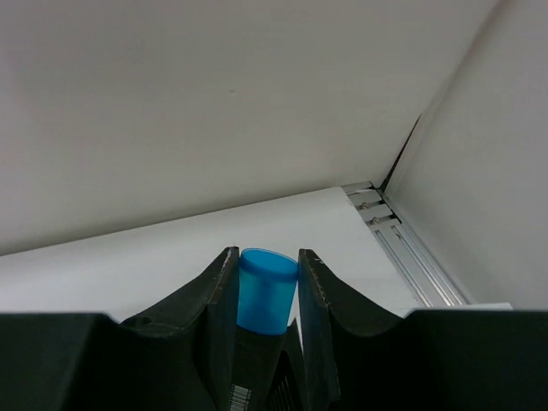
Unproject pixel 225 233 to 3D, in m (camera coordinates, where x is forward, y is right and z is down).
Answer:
(0.445, -0.061, 0.035)

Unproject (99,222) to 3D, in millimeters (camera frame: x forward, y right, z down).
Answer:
(398, -199, 20)

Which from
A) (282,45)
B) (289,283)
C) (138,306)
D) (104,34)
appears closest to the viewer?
(289,283)

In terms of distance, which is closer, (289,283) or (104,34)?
(289,283)

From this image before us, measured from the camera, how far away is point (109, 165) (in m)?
0.343

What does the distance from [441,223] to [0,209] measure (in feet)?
1.789

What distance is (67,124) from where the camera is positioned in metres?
0.294

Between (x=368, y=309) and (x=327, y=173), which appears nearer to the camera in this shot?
(x=368, y=309)

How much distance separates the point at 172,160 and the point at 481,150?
0.375m

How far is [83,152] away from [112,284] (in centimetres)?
14.4

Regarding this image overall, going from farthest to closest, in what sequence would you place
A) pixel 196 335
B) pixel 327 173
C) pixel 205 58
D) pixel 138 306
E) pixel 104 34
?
pixel 327 173
pixel 138 306
pixel 205 58
pixel 104 34
pixel 196 335

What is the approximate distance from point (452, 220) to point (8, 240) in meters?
0.553

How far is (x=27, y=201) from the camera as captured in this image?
336 millimetres

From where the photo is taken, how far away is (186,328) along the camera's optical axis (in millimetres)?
64

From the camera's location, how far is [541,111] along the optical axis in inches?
14.81

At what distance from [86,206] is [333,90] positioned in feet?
0.965

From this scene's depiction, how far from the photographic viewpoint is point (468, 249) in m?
0.494

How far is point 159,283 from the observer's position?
38.6 cm

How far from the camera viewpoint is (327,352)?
6.1 cm

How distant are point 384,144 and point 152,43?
357 millimetres

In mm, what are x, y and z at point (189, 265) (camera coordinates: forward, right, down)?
(407, -97, 70)

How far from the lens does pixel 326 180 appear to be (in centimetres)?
52.6

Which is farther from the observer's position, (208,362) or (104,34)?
(104,34)
